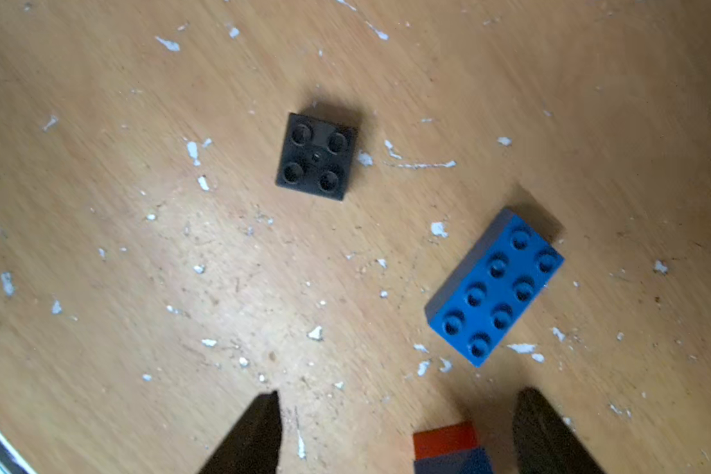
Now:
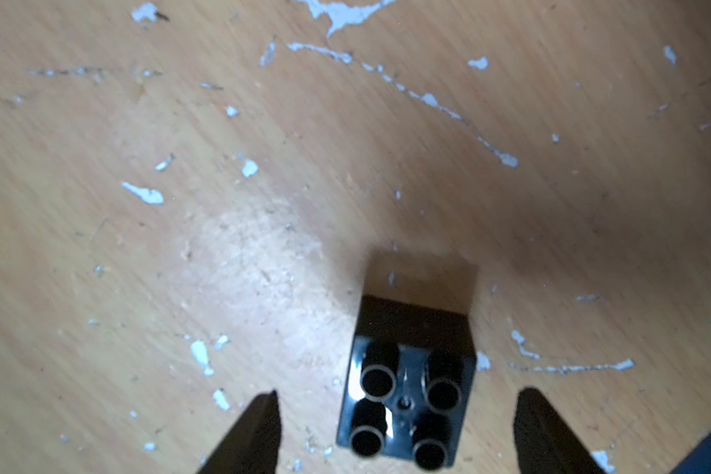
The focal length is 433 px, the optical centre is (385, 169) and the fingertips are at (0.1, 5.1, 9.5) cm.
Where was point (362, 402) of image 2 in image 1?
[290, 145]
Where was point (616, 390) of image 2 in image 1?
[446, 181]
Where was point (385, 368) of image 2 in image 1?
[304, 125]
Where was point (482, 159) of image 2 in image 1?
[368, 34]
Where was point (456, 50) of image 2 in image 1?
out of view
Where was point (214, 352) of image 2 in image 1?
[202, 150]
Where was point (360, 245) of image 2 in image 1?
[297, 82]
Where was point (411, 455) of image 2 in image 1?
[318, 182]
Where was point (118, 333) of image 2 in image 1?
[140, 135]
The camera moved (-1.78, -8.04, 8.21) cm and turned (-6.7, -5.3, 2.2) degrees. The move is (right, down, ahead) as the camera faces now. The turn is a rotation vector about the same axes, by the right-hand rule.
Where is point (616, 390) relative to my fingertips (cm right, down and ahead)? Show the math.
In image 1: (446, 181)
Lens distortion: small
Corrected for the turn = (446, 181) rotated by (6.7, 5.3, -2.2) degrees = (487, 127)
Parallax in y = 127 - 390 = -263 px
Pixels from centre = 127 - 169 = -42 px
Depth = (focal length × move down - pixels from centre × move ahead) / parallax = (433 × (-8.04) - (-42) × 8.21) / (-263) = (-3481.32 - (-344.82)) / (-263) = -3136.5 / (-263) = 11.9 cm
Right of the camera ≈ 6.4 cm
Down from the camera ≈ 5.7 cm
Offset = (right, down, depth) - fingertips = (6.4, 5.7, 11.9) - (0.1, 5.1, 9.5) = (6.3, 0.6, 2.4) cm
Between the fingers? no
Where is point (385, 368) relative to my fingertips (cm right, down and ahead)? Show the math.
In image 1: (304, 125)
Lens distortion: small
Corrected for the turn = (304, 125) rotated by (6.7, 5.3, -2.2) degrees = (341, 76)
Parallax in y = 76 - 368 = -292 px
Pixels from centre = 76 - 169 = -93 px
Depth = (focal length × move down - pixels from centre × move ahead) / parallax = (433 × (-8.04) - (-93) × 8.21) / (-292) = (-3481.32 - (-763.53)) / (-292) = -2717.79 / (-292) = 9.3 cm
Right of the camera ≈ 0.0 cm
Down from the camera ≈ 4.0 cm
Offset = (right, down, depth) - fingertips = (0.0, 4.0, 9.3) - (0.1, 5.1, 9.5) = (-0.1, -1.1, -0.2) cm
Between the fingers? maybe
